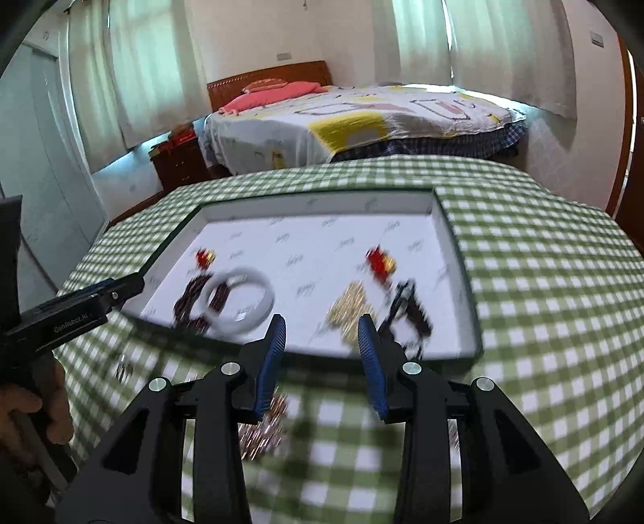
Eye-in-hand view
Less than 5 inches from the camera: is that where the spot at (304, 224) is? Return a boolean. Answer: False
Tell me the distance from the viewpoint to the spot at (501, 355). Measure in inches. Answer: 5.5 inches
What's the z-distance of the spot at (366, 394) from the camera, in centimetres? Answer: 14.6 centimetres
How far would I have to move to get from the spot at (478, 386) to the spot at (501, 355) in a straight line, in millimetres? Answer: 119 millimetres
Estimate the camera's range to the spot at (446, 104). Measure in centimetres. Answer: 85.0 centimetres
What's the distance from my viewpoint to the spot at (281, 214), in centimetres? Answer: 32.6 centimetres
